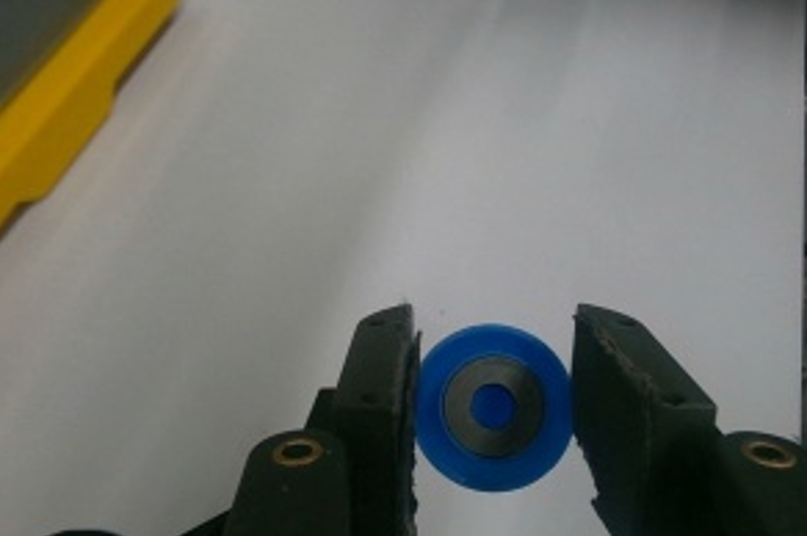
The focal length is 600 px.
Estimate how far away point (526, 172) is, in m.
0.253
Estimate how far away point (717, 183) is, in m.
0.258
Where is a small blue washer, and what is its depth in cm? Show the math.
Location: (487, 343)
Opposite edges: (494, 324), (494, 490)
Span in the image = 490 - 324 = 166 px
Actual span ≈ 2.4 cm
Depth = focal length * actual span / span in the image = 600 * 2.4 / 166 = 8.7 cm
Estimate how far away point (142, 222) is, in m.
0.227
